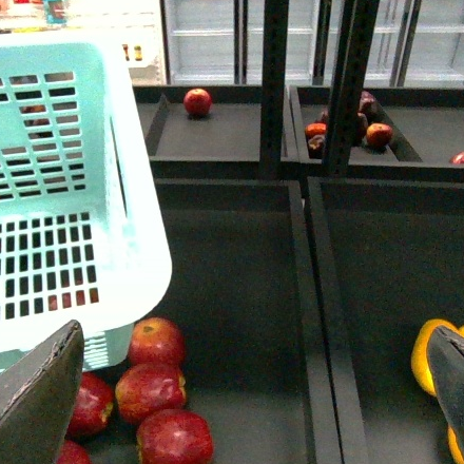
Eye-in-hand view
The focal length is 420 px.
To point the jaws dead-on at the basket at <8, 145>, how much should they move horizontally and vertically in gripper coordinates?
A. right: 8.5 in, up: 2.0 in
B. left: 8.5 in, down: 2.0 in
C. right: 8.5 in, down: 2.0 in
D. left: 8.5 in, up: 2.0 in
B
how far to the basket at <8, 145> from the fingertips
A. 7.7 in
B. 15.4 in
B
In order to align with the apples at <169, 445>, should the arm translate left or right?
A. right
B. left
B
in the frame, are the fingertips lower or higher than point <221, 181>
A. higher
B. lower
B
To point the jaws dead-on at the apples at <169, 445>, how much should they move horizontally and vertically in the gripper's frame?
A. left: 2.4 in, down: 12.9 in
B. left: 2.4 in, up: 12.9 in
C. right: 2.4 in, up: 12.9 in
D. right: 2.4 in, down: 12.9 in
A
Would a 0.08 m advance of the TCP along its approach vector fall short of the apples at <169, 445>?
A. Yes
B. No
A
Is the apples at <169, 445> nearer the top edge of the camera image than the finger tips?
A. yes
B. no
B
